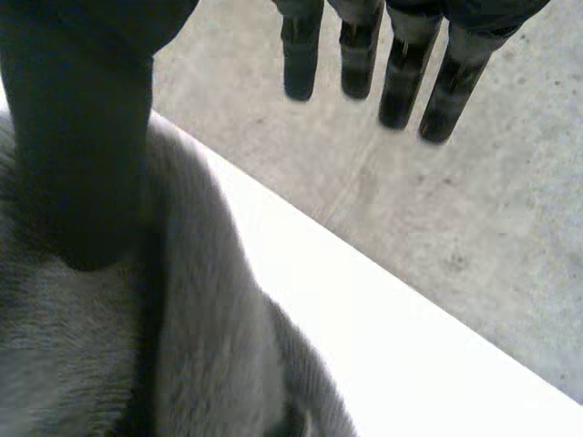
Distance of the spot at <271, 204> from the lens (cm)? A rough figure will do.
It's 60 cm away.
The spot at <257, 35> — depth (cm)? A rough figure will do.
The camera is 67 cm from the spot at <257, 35>.
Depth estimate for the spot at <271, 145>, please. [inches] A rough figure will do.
Looks like 26 in.
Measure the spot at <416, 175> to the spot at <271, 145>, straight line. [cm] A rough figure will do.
27 cm or so.
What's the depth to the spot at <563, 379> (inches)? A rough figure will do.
It's roughly 19 in from the lens.
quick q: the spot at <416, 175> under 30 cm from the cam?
No
